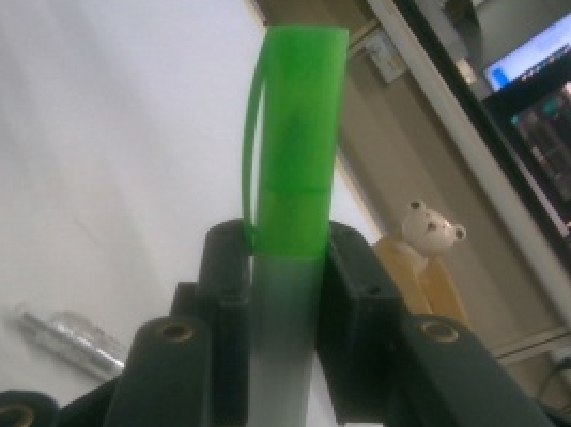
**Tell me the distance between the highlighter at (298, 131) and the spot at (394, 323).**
About 3.6 cm.

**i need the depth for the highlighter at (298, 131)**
About 8.1 cm.

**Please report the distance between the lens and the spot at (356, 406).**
About 8.0 cm.

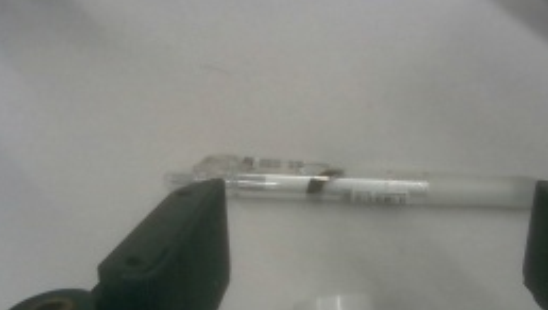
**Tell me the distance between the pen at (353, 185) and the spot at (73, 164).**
About 11.3 cm.

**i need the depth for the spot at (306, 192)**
About 16.8 cm.

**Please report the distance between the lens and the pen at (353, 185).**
About 16.5 cm.

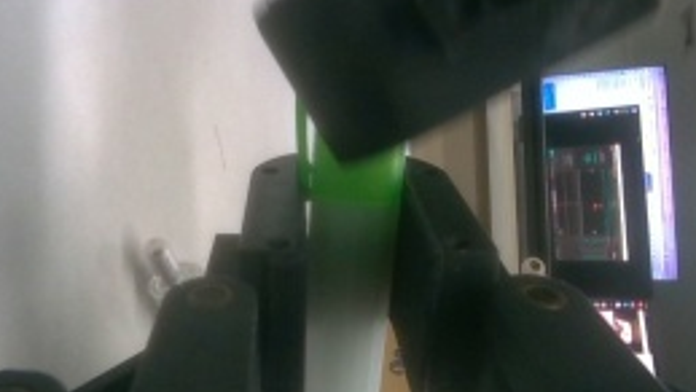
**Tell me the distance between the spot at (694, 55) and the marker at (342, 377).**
About 381.8 cm.

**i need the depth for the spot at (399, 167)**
About 8.4 cm.

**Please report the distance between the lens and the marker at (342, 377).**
About 8.7 cm.

